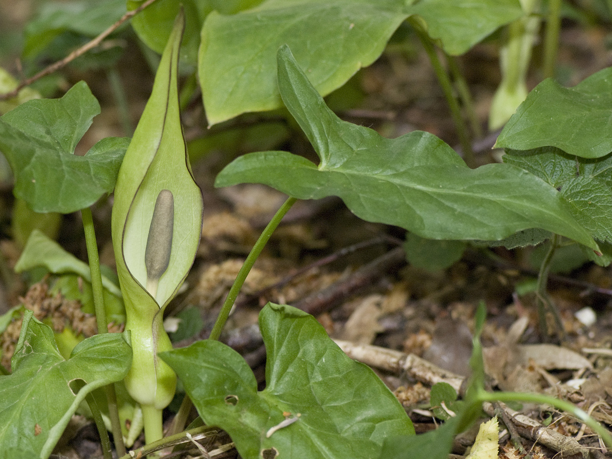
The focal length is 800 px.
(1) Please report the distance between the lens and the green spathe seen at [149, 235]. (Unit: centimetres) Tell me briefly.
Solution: Around 31 centimetres.
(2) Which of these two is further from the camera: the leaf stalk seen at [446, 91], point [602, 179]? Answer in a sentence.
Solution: My answer is the leaf stalk seen at [446, 91].
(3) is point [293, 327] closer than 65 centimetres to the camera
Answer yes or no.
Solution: yes
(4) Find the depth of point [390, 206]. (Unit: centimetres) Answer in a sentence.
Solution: Its depth is about 28 centimetres.
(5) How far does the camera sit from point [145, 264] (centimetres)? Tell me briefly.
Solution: Roughly 31 centimetres.
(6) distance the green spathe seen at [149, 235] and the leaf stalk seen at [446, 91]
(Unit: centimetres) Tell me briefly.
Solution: 20 centimetres
